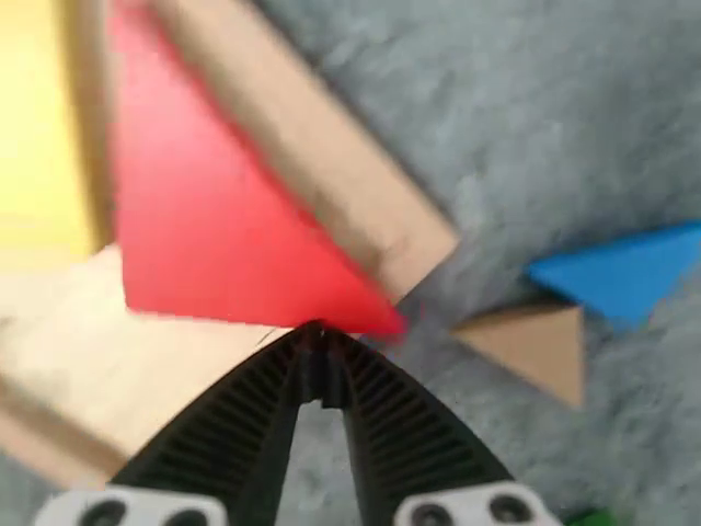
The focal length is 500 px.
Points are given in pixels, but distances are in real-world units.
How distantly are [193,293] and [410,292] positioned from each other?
56 millimetres

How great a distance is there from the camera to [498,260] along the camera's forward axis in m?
0.132

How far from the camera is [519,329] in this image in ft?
0.428

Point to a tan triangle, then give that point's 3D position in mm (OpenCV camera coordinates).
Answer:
(531,341), at (50, 22, 132)

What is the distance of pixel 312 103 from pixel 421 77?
27 millimetres

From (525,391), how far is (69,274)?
12.9 centimetres

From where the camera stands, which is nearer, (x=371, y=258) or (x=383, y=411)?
(x=383, y=411)

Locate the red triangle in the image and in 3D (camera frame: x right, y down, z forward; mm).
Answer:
(209, 230), at (-32, -6, 118)

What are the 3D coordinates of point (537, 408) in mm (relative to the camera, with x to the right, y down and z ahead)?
(58, 45, 150)

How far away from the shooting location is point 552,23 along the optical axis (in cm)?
11.3

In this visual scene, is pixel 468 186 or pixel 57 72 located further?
pixel 468 186

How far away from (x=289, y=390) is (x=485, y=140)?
74 mm

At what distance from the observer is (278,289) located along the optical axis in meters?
0.124

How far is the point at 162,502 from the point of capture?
72mm

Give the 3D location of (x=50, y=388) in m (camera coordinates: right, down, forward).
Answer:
(-0.079, 0.035, 0.134)

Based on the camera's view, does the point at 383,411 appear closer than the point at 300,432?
Yes

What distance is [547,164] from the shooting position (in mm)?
124

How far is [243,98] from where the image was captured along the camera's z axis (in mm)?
111

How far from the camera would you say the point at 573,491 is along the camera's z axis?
0.162m
